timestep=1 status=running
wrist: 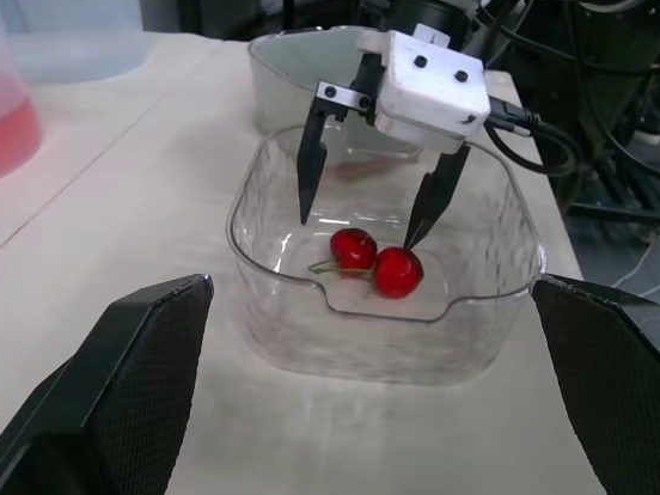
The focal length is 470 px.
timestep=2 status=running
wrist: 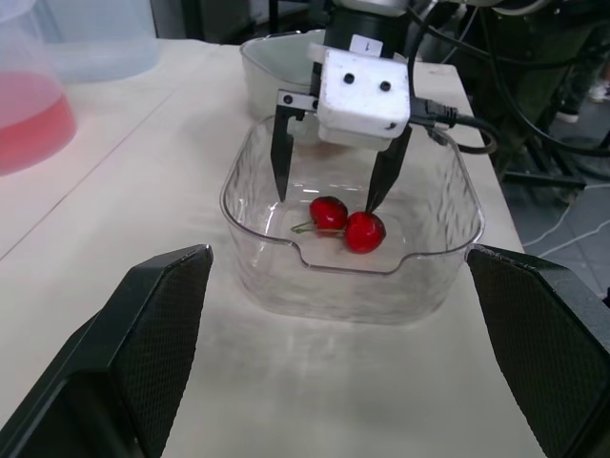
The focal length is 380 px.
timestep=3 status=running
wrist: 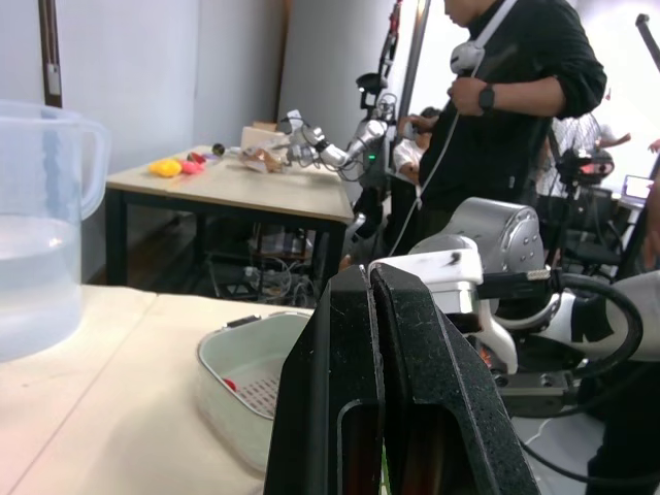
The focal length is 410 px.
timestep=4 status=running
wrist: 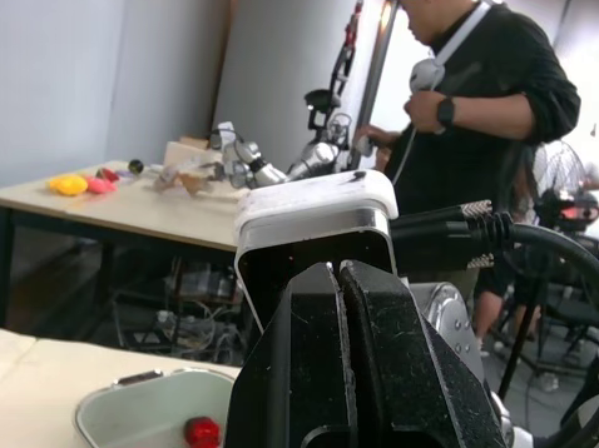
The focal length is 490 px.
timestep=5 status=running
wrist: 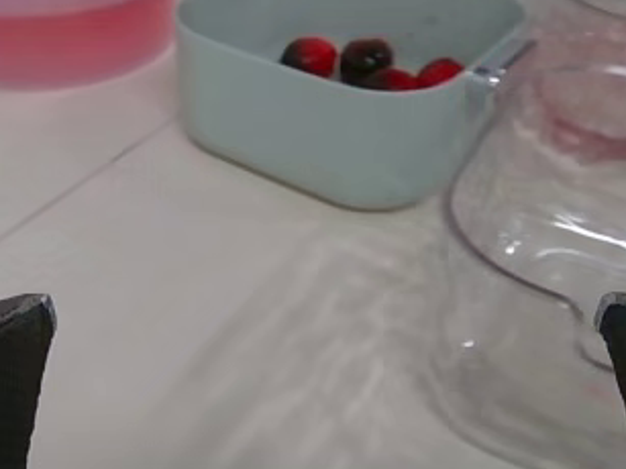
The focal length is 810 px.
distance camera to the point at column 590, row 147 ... 16.4 inches
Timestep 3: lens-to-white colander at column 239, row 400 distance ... 13.2 inches
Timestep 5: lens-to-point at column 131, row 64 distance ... 18.3 inches
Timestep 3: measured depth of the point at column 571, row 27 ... 36.3 inches
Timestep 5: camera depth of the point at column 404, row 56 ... 17.9 inches
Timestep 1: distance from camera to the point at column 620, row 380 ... 2.7 inches
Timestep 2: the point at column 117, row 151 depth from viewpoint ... 15.6 inches
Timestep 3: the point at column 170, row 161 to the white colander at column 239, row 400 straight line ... 47.2 inches
